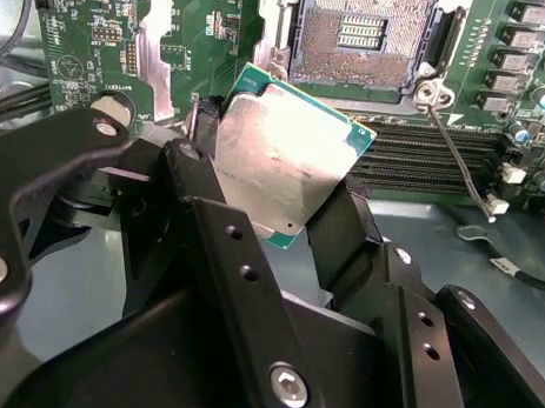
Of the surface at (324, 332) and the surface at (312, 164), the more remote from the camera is the surface at (312, 164).
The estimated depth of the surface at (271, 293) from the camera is 80 mm.
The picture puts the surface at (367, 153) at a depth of 243 mm.
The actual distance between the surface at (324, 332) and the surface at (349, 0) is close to 154 mm.
